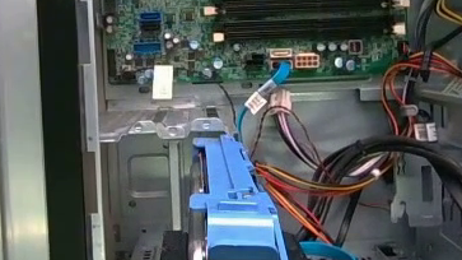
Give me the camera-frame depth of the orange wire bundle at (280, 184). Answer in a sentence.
The estimated depth of the orange wire bundle at (280, 184) from the camera is 36 centimetres.
